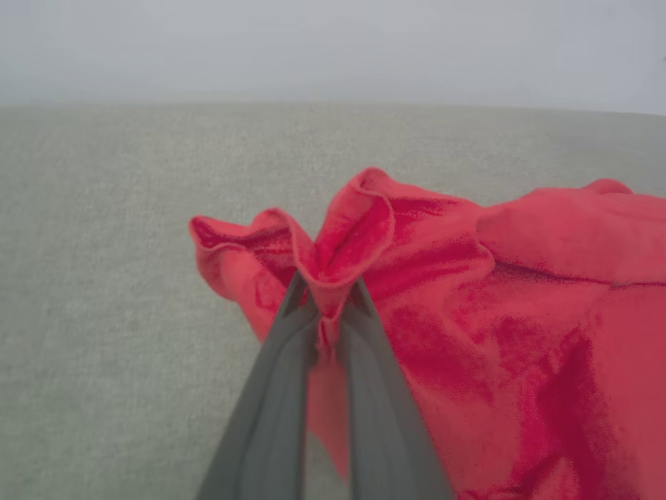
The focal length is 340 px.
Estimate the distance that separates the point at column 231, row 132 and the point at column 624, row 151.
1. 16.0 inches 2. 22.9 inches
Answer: 1.
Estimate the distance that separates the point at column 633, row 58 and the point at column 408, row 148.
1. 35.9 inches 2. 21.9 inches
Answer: 2.
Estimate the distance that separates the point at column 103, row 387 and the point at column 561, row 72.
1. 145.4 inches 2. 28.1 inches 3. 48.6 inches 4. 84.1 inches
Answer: 2.
